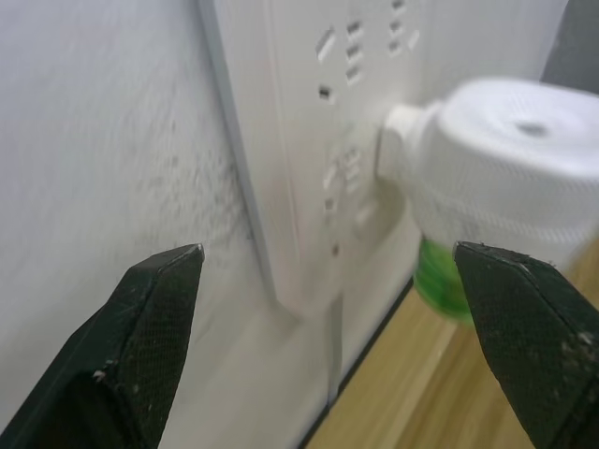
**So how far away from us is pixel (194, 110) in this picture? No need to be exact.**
Roughly 0.10 meters.

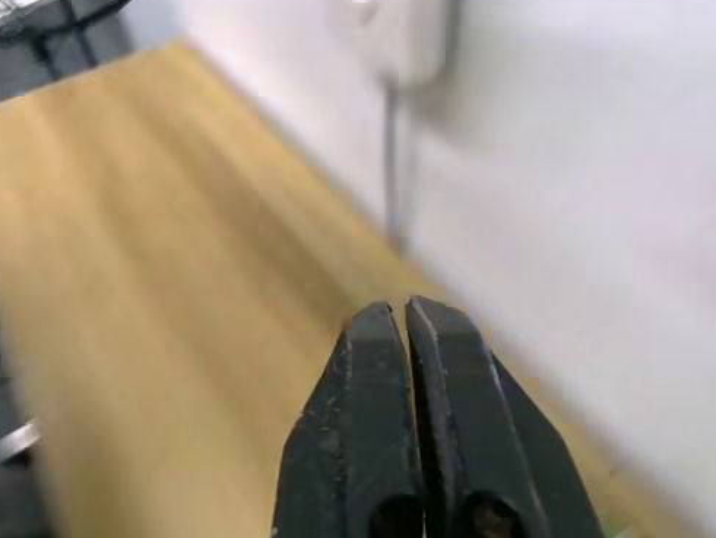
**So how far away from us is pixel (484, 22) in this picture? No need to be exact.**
Roughly 0.28 meters.

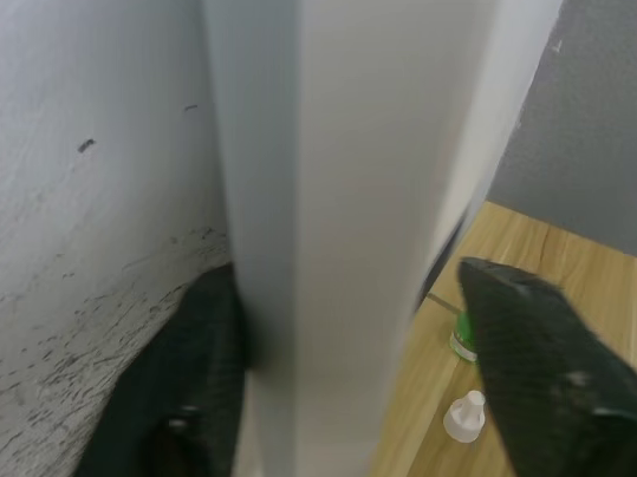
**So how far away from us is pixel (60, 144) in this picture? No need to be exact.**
Roughly 0.07 meters.

